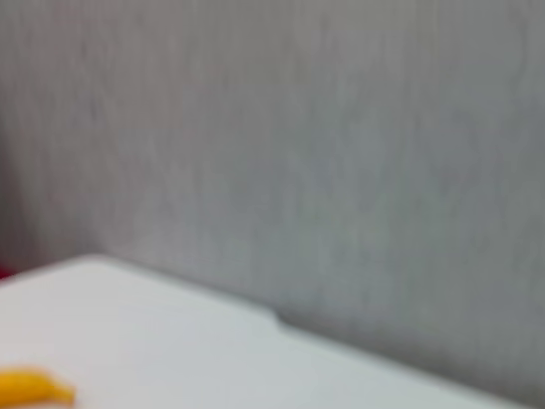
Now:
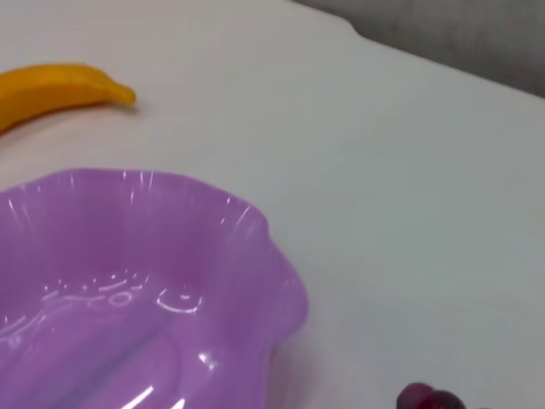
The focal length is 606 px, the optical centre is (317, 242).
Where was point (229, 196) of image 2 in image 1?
out of view
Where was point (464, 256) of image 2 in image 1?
out of view
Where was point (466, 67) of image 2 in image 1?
[373, 350]
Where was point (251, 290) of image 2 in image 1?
out of view
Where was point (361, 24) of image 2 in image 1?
[285, 314]
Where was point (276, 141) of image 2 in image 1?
out of view
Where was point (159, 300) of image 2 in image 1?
out of view
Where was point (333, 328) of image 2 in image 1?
out of view
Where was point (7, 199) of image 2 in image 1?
out of view
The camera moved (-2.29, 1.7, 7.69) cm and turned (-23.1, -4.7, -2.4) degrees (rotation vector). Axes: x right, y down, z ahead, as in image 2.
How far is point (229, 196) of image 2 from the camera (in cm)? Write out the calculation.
Same point in image 1: out of view, so can't triangulate
Estimated depth ≈ 32.6 cm
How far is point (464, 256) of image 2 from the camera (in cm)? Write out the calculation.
Same point in image 1: out of view, so can't triangulate
Estimated depth ≈ 36.7 cm
